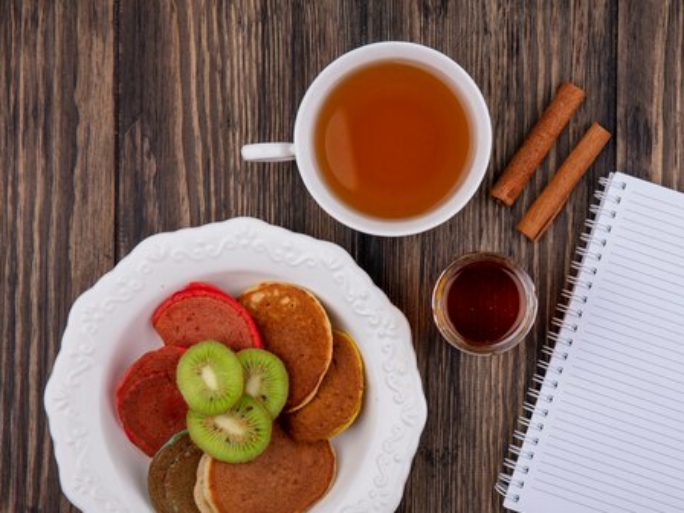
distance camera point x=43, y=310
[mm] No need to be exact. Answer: 647 millimeters
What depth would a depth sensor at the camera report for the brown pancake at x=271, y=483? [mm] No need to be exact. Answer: 613 millimeters
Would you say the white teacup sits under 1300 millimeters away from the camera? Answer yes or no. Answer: Yes
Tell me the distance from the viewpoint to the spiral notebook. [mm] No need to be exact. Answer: 644 millimeters
